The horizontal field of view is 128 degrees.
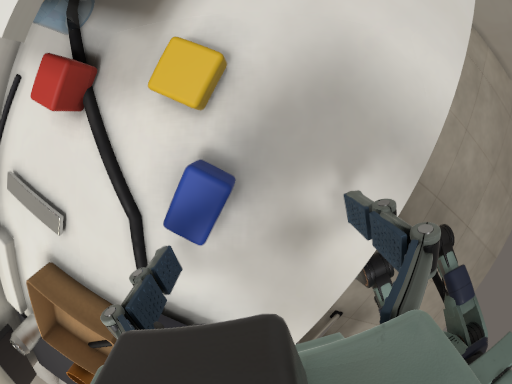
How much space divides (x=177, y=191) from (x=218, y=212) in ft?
0.118

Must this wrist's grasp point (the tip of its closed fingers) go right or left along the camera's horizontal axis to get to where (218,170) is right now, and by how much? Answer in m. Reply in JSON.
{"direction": "left", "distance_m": 0.034}

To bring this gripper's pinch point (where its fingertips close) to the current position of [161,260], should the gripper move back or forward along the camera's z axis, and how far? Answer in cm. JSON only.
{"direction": "back", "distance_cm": 1.9}

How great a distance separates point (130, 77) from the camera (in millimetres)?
180

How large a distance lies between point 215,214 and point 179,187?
3.5 centimetres

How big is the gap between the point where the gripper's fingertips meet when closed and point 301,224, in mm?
65

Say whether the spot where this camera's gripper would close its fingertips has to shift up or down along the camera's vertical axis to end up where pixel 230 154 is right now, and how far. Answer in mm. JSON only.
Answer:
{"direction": "up", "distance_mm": 66}

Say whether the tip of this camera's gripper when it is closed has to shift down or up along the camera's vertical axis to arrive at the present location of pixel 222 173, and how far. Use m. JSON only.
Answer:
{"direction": "up", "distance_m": 0.048}

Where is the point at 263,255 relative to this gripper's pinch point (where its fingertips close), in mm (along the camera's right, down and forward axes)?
(6, 32, 59)

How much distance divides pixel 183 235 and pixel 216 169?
62 mm

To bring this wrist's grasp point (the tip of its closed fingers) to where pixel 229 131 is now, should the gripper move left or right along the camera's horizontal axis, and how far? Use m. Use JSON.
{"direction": "left", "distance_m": 0.025}

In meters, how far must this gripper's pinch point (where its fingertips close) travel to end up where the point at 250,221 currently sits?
0.049

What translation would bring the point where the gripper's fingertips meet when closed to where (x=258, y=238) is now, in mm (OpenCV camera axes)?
(1, 13, 54)

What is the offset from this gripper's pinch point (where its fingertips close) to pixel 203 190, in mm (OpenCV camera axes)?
(-41, -34, -1)

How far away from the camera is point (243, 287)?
0.240 metres

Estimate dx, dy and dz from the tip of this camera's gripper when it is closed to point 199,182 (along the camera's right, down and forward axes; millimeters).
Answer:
(-44, -40, -3)

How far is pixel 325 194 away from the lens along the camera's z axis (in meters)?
0.210

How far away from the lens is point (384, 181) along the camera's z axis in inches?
8.12

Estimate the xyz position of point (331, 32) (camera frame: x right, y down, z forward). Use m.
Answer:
(0.070, -0.148, 0.168)

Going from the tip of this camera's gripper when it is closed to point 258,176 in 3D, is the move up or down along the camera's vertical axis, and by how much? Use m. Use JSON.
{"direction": "up", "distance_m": 0.047}
